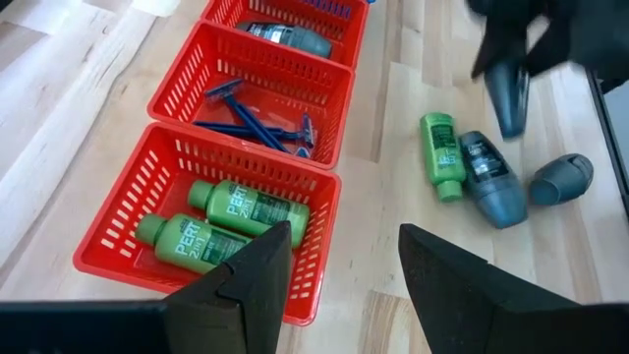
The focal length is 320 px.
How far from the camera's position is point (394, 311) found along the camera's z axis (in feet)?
0.939

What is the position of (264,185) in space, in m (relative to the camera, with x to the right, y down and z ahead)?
(-0.045, 0.004, 0.273)

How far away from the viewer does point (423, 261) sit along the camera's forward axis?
3.41 inches

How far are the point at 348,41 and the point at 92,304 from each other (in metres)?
0.371

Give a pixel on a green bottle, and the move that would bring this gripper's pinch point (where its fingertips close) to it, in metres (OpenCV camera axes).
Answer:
[442, 155], offset (0.121, -0.045, 0.222)

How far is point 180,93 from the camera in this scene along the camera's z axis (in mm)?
273

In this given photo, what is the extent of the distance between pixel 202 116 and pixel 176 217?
112 mm

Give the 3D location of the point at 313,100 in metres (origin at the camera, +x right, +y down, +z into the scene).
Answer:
(-0.004, -0.085, 0.337)

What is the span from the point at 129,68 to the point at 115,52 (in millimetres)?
23

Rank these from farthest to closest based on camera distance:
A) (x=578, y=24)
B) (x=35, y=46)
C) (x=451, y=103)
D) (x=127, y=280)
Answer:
(x=451, y=103), (x=35, y=46), (x=578, y=24), (x=127, y=280)

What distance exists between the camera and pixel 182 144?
25.0 centimetres

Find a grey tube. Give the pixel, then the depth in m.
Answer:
(290,38), 0.316 m

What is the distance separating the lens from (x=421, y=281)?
0.290ft

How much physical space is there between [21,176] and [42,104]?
7.0 cm

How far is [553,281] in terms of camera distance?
327mm

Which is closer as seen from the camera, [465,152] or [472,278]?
[472,278]

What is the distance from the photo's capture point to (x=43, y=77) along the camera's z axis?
29.3 cm

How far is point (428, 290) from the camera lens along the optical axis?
3.31 inches

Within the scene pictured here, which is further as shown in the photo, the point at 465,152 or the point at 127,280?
the point at 465,152
